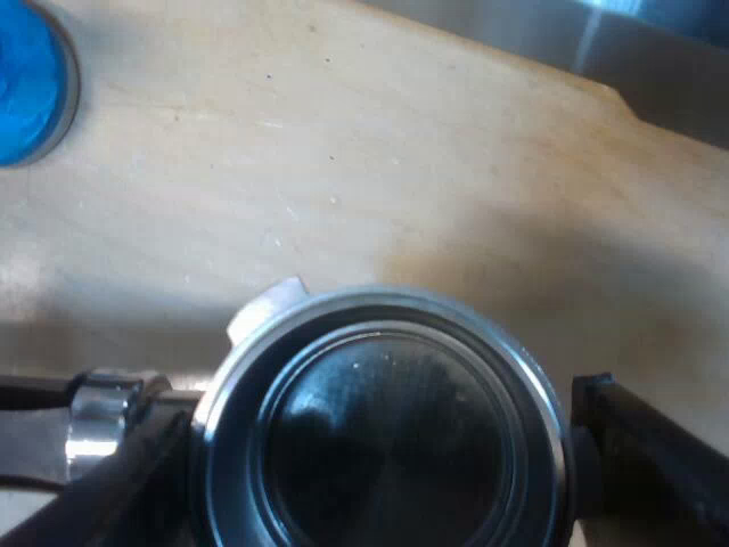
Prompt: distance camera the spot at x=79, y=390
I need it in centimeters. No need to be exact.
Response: about 14 centimeters

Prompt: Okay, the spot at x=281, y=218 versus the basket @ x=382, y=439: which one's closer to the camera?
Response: the basket @ x=382, y=439

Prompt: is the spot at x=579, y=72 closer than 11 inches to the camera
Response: yes

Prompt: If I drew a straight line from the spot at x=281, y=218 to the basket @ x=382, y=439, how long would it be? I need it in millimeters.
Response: about 101 millimeters

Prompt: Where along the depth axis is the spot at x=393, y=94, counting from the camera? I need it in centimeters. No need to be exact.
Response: about 20 centimeters

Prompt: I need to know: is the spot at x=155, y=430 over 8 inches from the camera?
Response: no

